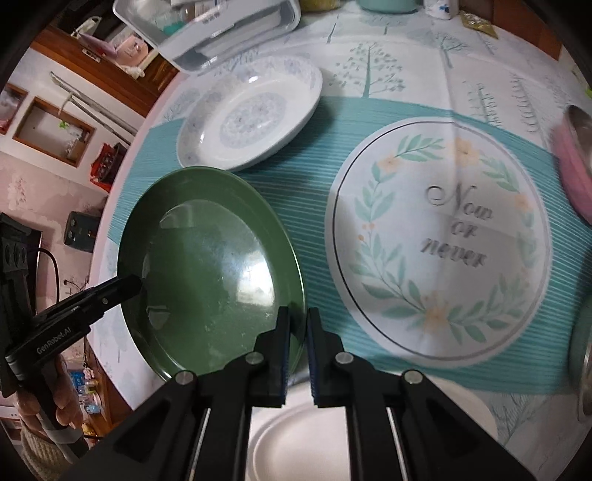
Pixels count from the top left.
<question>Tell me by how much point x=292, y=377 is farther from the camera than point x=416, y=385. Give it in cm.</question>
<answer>9.6</answer>
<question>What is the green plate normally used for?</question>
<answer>It is normally used for serving or eating food.</answer>
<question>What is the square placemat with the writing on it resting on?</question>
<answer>The placemat with the writing is round, not square, and it rests on a teal striped part of the table covering.</answer>
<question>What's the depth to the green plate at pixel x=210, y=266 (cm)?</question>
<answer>15.3</answer>
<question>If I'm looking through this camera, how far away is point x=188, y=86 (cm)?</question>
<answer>31.4</answer>
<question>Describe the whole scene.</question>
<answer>A black gripper reaches over a table and holds a green dish tilted up by its edge. Around it on a white and teal patterned covering are pale dishes, a round printed mat and a clear plastic container. Part of a person's hand and a cluttered room can be seen at the left.</answer>
